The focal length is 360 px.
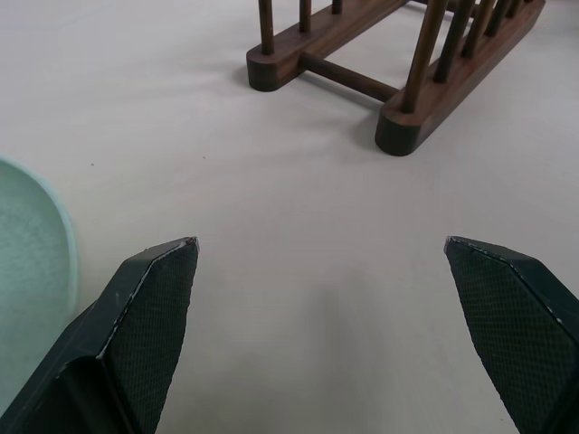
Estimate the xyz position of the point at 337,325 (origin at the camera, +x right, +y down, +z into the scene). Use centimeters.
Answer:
(1.8, 4.0, 13.2)

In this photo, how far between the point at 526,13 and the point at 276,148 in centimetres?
21.8

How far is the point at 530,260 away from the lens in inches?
2.97

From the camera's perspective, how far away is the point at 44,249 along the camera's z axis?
152mm

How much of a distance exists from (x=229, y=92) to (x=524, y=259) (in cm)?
20.1

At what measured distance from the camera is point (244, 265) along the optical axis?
14.9cm

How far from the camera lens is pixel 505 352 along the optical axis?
76mm

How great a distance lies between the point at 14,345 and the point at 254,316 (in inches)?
3.48

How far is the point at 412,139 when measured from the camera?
183 mm

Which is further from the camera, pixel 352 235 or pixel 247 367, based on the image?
pixel 352 235

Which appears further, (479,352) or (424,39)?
(424,39)

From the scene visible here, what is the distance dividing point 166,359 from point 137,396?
1.3 centimetres

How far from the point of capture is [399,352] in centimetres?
12.4

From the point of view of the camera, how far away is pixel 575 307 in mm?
63

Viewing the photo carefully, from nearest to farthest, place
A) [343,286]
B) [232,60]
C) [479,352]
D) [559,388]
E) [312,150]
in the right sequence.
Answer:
1. [559,388]
2. [479,352]
3. [343,286]
4. [312,150]
5. [232,60]

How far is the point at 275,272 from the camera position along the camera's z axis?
0.484ft

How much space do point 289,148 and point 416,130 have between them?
0.07m

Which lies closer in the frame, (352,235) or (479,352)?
(479,352)

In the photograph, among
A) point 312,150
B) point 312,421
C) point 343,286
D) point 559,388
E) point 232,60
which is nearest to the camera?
point 559,388

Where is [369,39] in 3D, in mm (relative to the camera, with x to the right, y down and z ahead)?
(62, -139, 275)

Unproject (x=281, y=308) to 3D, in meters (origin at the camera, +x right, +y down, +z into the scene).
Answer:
(-0.003, 0.035, 0.136)

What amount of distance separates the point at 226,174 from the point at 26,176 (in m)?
0.09

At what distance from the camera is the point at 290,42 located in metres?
0.23
